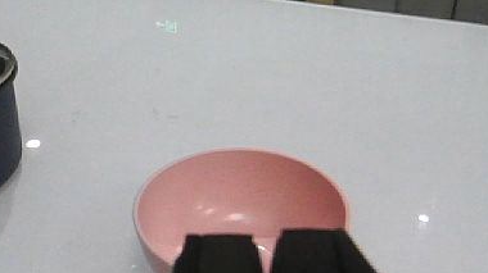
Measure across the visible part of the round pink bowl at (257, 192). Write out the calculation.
True span ~ 13.4 cm
Edges: (134, 215), (347, 207)
Apparent span = sqrt((347 - 134)**2 + (215 - 207)**2) = 213 px
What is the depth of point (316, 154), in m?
0.558
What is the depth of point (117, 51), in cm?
75.0
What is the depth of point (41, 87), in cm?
65.8
